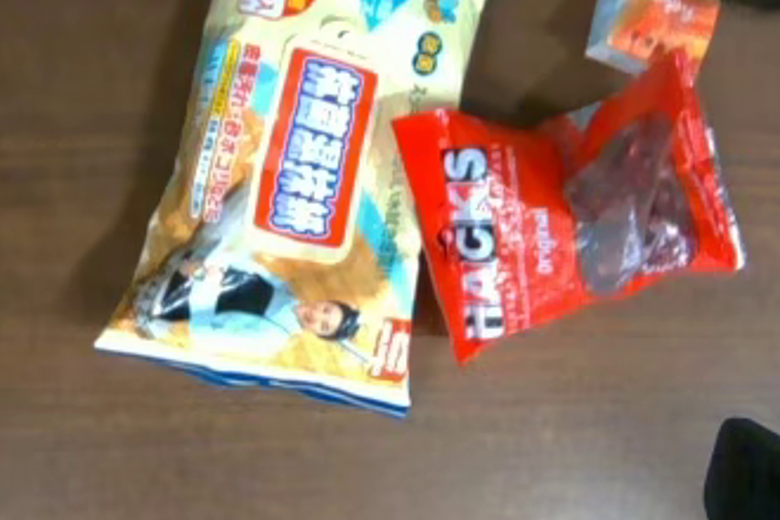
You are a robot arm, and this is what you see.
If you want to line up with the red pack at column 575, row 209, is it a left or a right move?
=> right
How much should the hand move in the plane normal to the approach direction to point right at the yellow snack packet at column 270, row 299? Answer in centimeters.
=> left: 2.8 cm / down: 10.7 cm
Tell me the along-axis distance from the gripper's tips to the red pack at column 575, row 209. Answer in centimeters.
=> 23.4 cm
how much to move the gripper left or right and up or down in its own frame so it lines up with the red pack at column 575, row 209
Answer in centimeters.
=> right: 10.6 cm / down: 8.2 cm
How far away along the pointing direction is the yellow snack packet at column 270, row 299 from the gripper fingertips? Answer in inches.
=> 7.9 in
